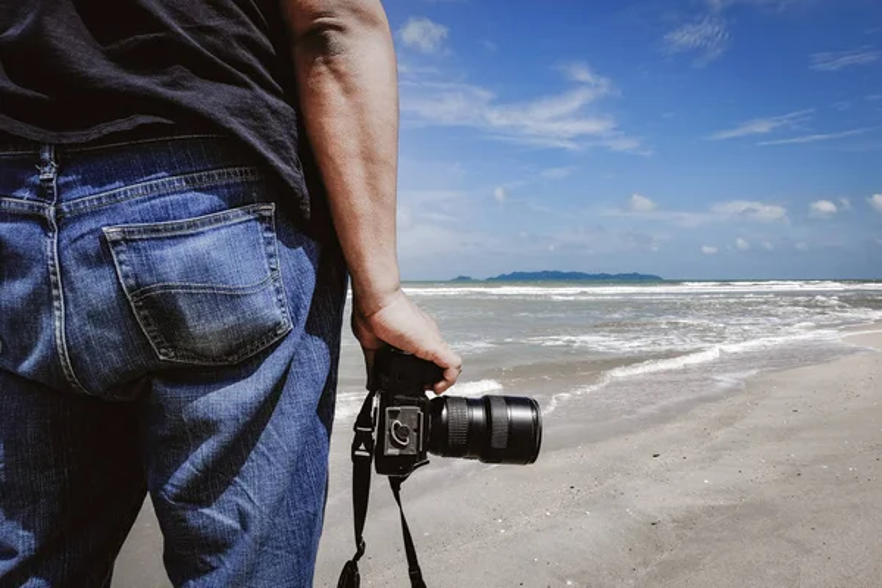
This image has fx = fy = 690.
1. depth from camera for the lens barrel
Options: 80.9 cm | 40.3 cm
80.9 cm
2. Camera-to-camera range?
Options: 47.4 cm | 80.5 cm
80.5 cm
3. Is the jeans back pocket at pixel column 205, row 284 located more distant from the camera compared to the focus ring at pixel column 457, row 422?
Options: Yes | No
No
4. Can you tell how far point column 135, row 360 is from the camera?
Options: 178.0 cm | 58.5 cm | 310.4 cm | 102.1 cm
58.5 cm
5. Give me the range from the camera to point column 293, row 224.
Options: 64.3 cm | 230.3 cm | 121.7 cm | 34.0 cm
64.3 cm
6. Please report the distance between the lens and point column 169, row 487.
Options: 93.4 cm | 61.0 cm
61.0 cm
